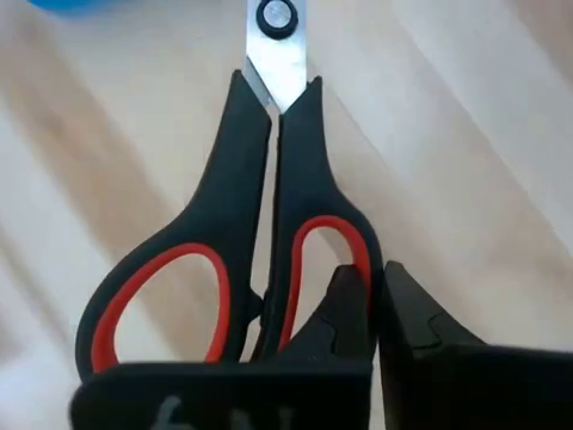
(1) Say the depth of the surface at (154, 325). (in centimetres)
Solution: ~18.8 cm
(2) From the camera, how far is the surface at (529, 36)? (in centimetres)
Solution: ~17.0 cm
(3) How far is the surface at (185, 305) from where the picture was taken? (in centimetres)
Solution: ~18.7 cm
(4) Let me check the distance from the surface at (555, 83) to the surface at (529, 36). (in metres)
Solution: ~0.025 m
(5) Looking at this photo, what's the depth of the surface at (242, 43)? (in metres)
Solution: ~0.186 m
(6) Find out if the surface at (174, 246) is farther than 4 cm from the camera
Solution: yes
